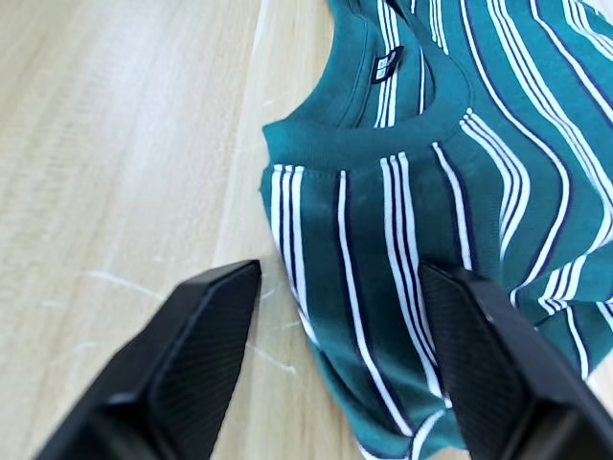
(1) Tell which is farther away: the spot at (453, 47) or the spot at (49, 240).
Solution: The spot at (453, 47).
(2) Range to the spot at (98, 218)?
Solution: ~4 inches.
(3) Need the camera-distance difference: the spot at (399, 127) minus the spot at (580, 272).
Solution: ~1 inch.
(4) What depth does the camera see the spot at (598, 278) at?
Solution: ~4 inches.
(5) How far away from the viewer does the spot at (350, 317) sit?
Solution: ~4 inches.
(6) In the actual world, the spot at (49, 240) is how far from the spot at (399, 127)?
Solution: ~5 inches.
